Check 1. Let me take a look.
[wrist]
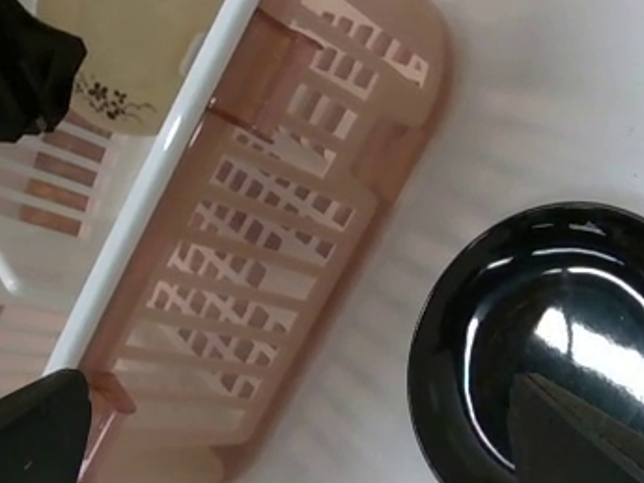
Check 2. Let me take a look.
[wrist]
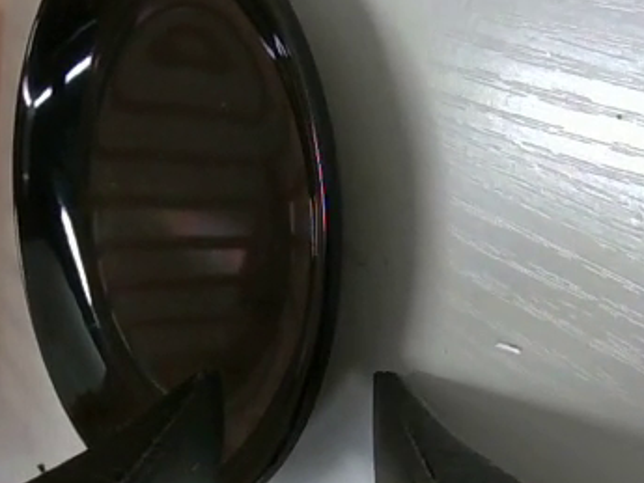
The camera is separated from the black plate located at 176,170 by 7.3 in.
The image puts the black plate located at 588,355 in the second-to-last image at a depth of 12.5 in.
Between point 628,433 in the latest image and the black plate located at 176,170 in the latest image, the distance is 4.8 in.
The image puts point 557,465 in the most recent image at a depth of 4.8 in.
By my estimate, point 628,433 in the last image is 4.4 in from the camera.
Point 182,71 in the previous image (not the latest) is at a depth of 21.7 in.
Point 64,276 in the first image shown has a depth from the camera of 22.9 in.
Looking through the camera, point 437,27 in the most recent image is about 5.3 in away.
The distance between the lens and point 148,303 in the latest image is 7.9 in.
